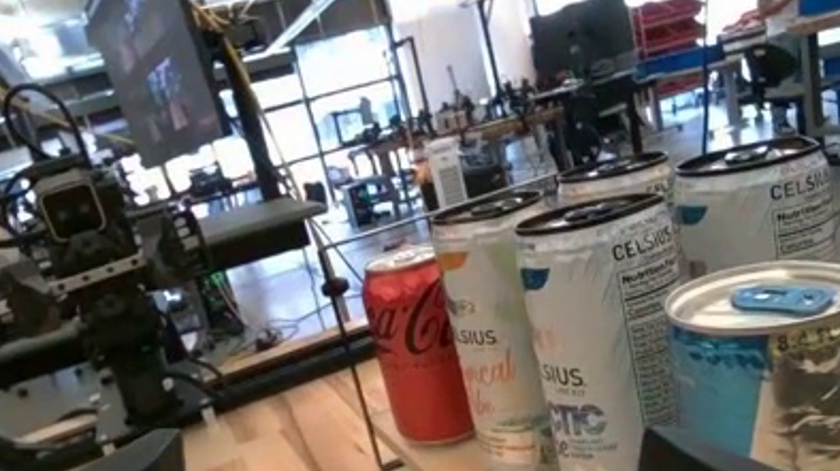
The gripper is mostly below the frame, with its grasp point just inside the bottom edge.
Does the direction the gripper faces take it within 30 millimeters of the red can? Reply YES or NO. NO
